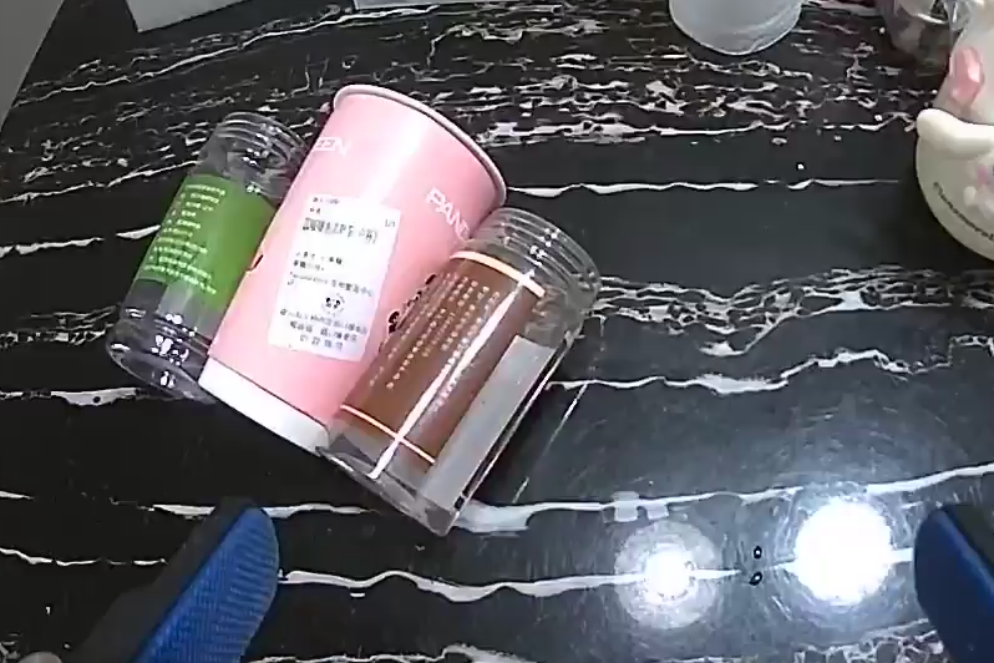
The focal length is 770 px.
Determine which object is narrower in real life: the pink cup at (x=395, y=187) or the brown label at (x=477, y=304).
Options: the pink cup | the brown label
the brown label
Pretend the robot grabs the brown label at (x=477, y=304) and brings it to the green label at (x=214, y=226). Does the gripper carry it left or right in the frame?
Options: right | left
left
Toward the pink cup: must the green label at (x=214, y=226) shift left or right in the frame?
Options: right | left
right
